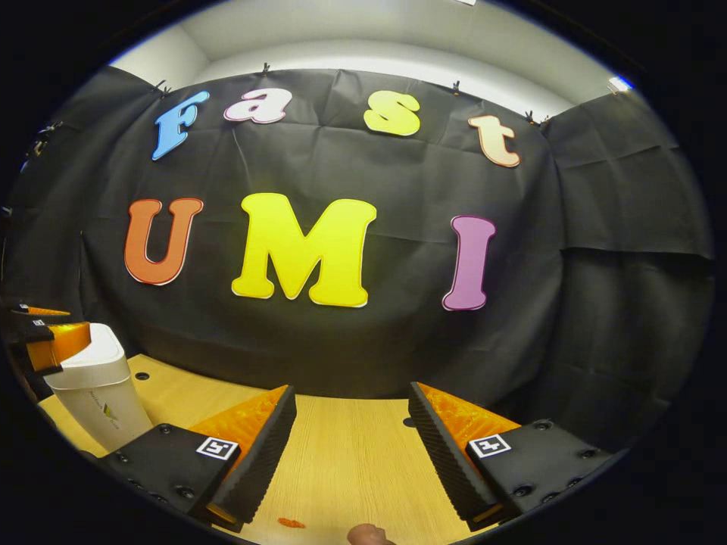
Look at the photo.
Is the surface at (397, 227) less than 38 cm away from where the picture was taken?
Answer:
No
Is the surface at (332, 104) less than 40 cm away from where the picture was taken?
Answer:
No
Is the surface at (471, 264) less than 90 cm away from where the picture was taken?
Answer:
Yes
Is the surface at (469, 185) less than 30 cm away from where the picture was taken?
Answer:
No
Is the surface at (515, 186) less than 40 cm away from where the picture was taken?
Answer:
No
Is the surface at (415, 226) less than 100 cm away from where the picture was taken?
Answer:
Yes
